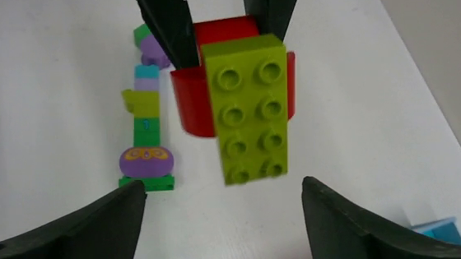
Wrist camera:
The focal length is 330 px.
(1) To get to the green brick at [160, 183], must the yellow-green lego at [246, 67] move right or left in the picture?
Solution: Left
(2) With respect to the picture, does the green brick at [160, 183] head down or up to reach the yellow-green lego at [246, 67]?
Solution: Up
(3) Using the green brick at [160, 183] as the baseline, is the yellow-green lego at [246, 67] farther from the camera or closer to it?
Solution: Closer
